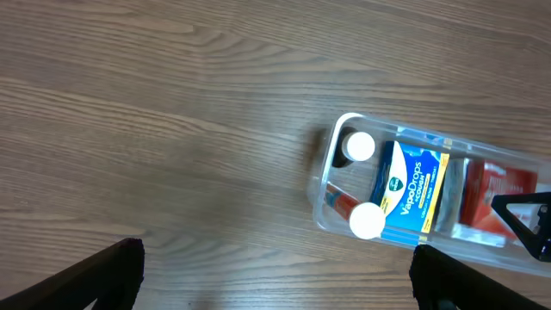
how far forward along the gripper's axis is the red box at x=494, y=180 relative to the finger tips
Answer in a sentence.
Measured along the approach axis, the fingertips are short of the red box at x=494, y=180 by 24.3 cm.
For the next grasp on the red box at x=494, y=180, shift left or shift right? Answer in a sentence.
Horizontally, the red box at x=494, y=180 is offset from the gripper to the right.
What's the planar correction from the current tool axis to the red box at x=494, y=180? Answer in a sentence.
The in-plane displacement from the gripper axis to the red box at x=494, y=180 amounts to 28.5 cm right and 11.7 cm down.
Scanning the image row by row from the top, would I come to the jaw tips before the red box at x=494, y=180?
No.
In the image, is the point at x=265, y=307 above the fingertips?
No.
